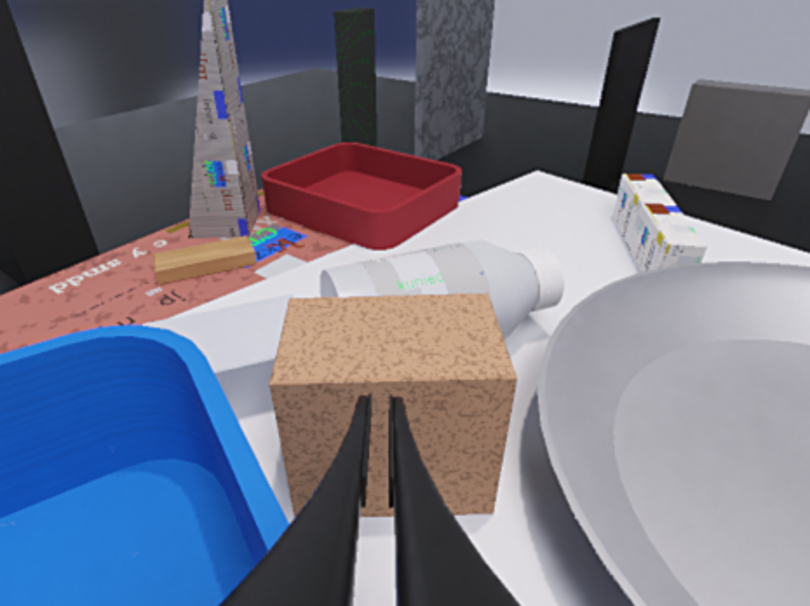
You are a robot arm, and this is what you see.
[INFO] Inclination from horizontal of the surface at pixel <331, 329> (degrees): 0
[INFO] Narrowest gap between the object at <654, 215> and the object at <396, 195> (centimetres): 10.7
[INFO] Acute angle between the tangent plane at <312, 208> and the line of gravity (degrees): 0
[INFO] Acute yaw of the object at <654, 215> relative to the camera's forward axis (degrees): 6
